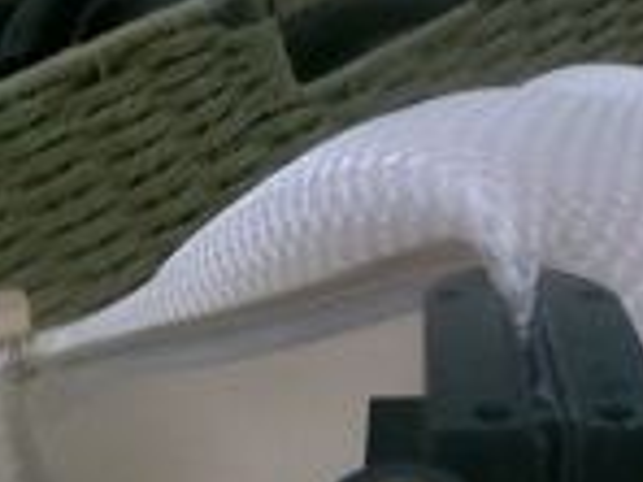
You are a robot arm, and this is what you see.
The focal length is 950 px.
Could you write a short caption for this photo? A dark gripper pinches a piece of white fabric in front of a green woven basket.
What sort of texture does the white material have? It has a fine, ribbed, mesh-like texture.
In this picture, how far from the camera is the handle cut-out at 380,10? Around 14.4 in.
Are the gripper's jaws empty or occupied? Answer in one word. Occupied
